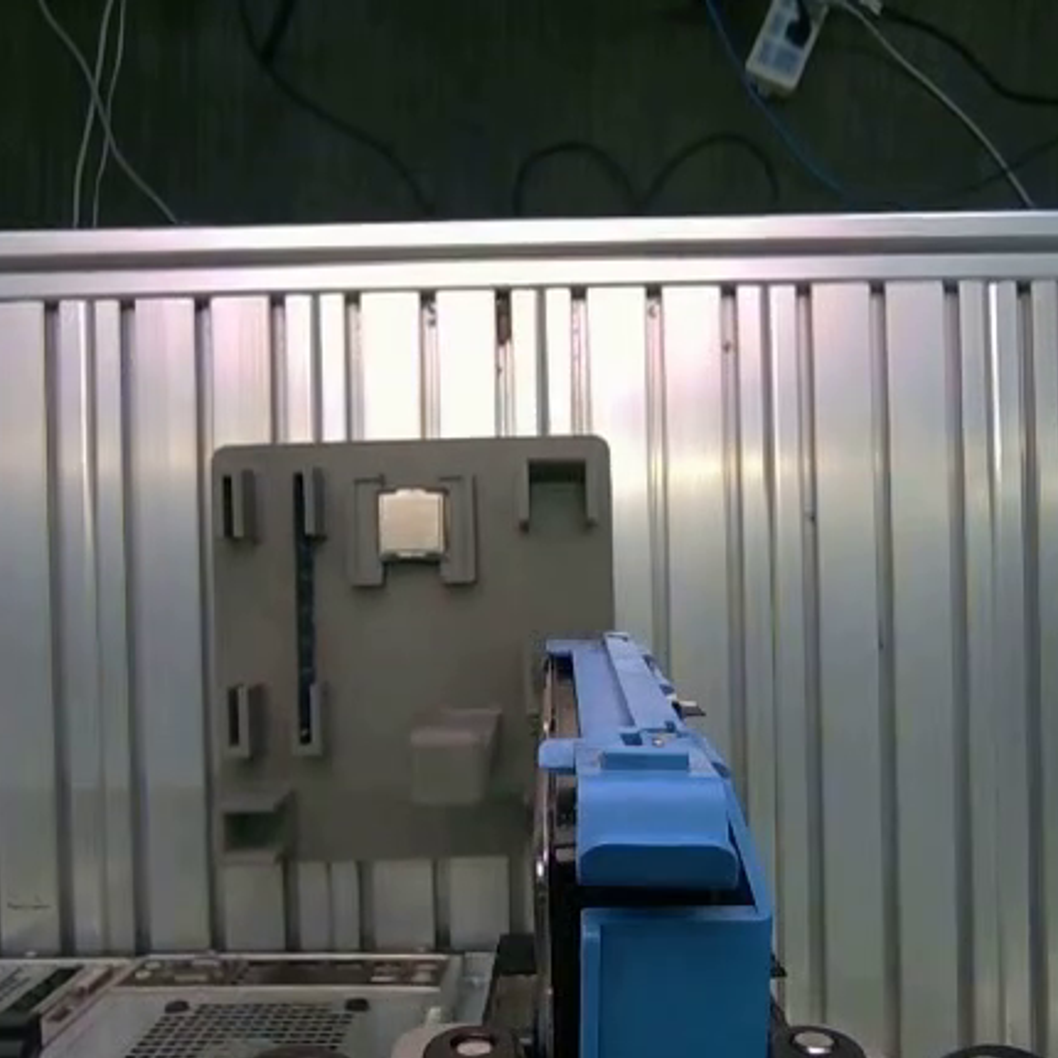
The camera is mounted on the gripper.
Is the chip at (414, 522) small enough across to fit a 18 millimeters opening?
Nope.
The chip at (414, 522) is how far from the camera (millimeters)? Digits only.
497
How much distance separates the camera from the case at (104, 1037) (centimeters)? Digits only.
41.2
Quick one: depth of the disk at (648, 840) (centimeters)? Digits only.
10.7
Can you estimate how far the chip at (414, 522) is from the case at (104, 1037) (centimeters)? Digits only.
26.9
